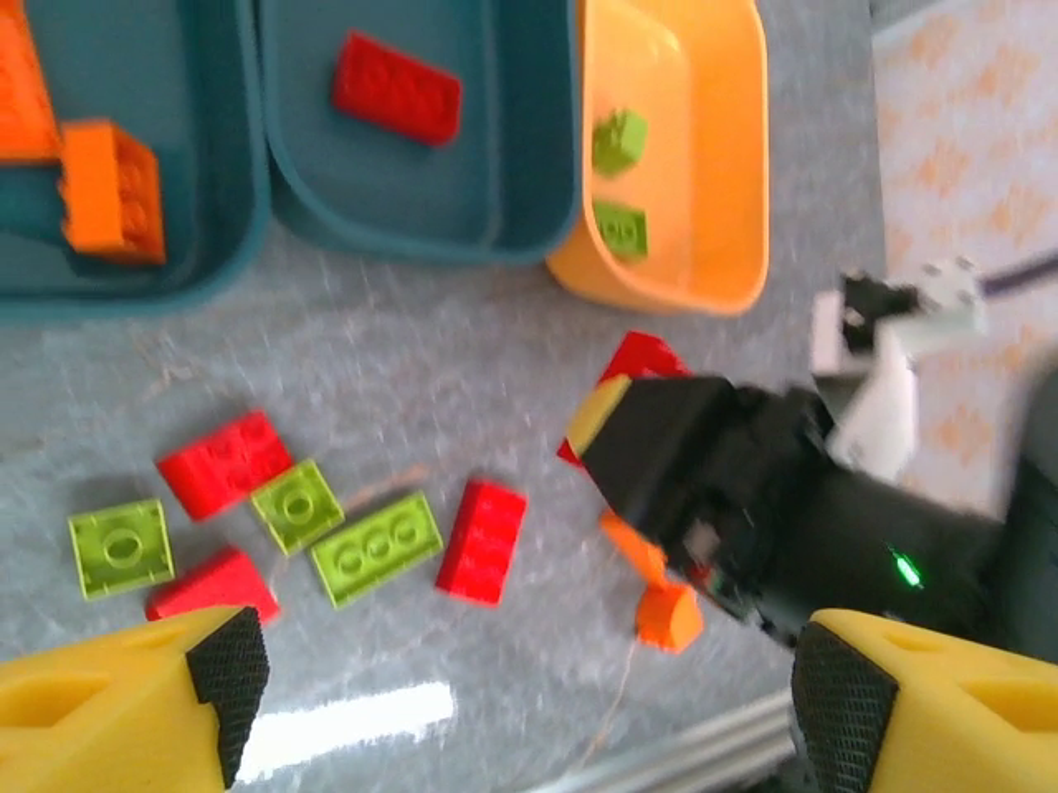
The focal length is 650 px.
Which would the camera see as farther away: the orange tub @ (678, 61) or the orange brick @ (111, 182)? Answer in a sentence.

Between the orange tub @ (678, 61) and the orange brick @ (111, 182), the more distant from the lens is the orange tub.

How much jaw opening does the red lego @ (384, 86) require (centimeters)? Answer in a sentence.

Side to side, the width of the red lego @ (384, 86) is about 3.8 centimeters.

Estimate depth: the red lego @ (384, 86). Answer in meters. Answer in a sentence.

The red lego @ (384, 86) lies at roughly 0.333 meters from the camera.

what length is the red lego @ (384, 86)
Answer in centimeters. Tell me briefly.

At its longest, the red lego @ (384, 86) measures roughly 6.6 centimeters.

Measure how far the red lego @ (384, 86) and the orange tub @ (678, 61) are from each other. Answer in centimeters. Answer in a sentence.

The 3D distance between the red lego @ (384, 86) and the orange tub @ (678, 61) comes to 26.8 centimeters.

